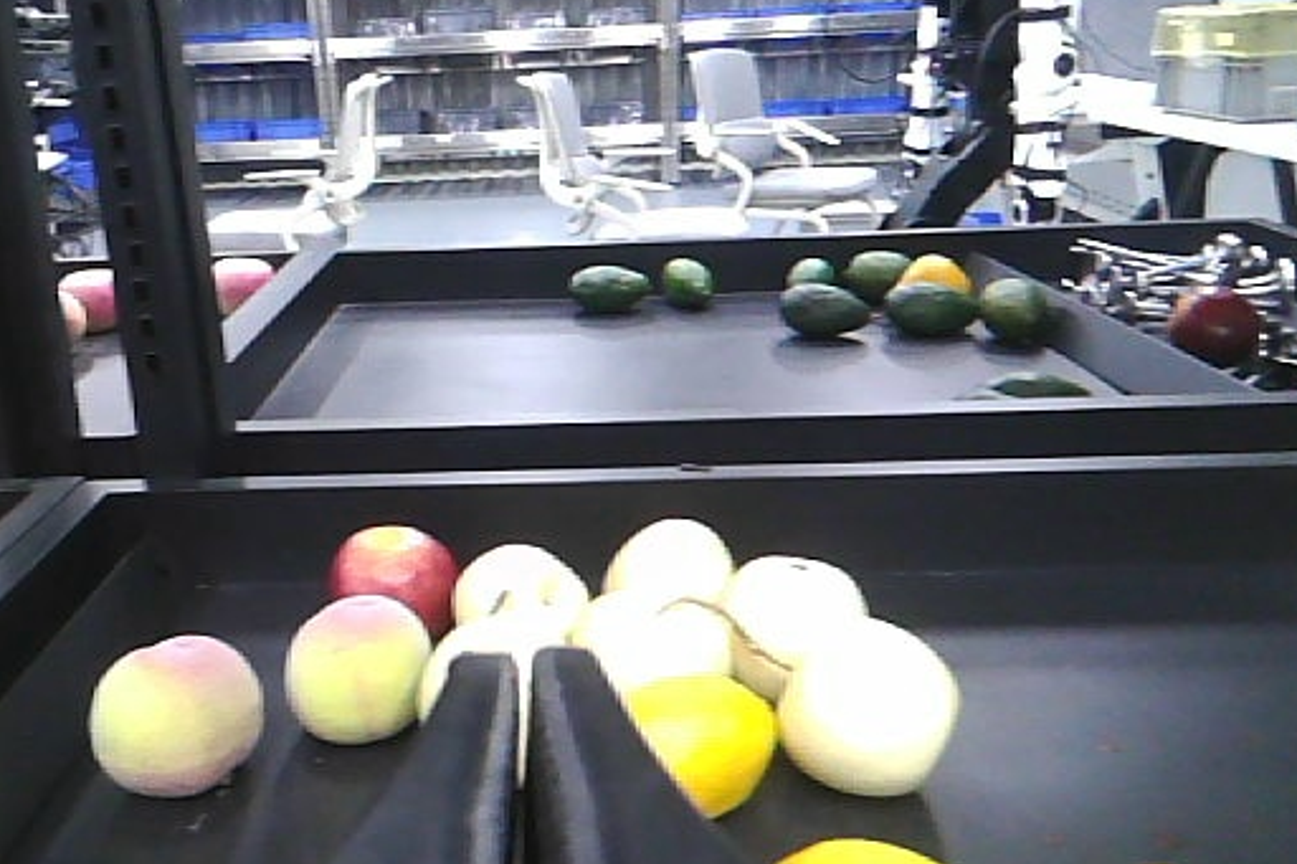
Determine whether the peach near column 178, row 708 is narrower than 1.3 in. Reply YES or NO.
NO
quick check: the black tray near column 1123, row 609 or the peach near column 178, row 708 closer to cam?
The peach
